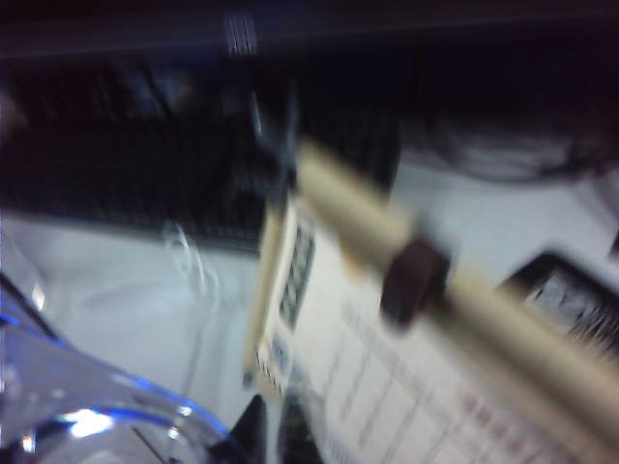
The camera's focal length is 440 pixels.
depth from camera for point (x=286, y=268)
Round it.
Point (x=286, y=268) sits about 23 cm away.
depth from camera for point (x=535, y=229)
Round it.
Point (x=535, y=229) sits about 36 cm away.
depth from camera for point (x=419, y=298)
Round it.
Point (x=419, y=298) sits about 16 cm away.
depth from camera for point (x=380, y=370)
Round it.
Point (x=380, y=370) sits about 19 cm away.
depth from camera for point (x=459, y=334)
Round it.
Point (x=459, y=334) sits about 16 cm away.
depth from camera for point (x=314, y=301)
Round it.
Point (x=314, y=301) sits about 22 cm away.
